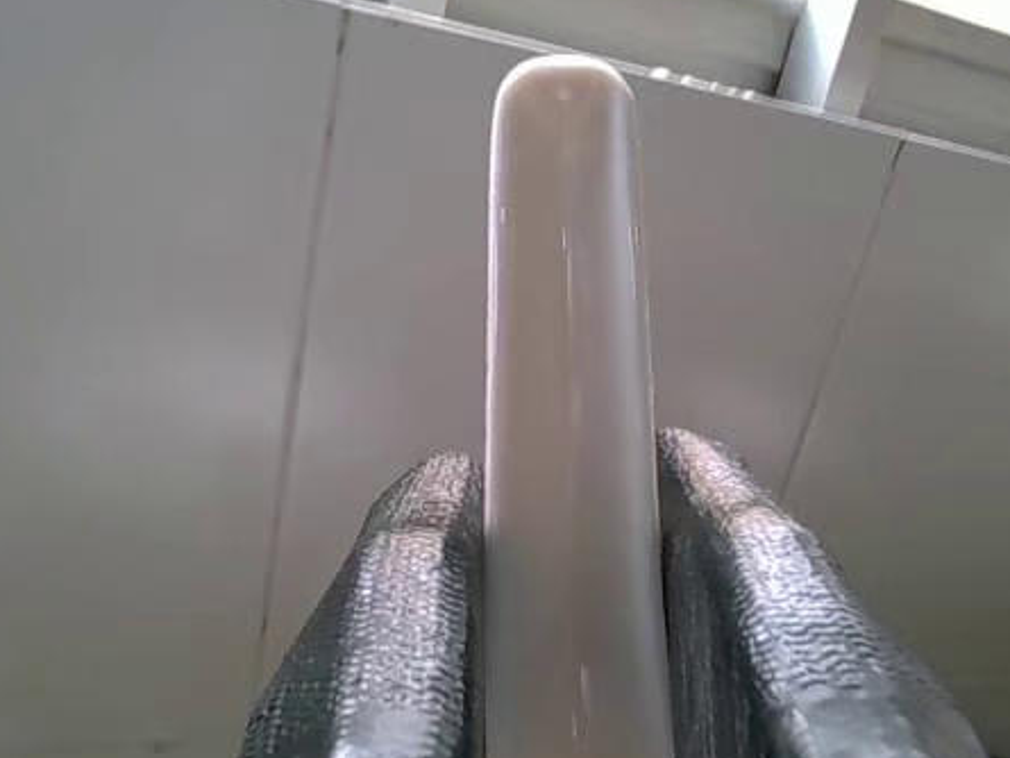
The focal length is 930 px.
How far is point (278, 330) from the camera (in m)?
0.272
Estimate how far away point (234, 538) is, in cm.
30.0
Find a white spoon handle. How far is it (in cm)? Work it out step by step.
Position in the image: (564, 495)
Opposite edges: (483, 526), (657, 510)
Size in pixels = √((657 - 483)² + (526 - 510)²) = 175 px
Actual size ≈ 1.7 cm
Depth = focal length × actual size / size in pixels = 930 × 1.7 / 175 = 9.0 cm
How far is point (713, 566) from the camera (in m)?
0.076
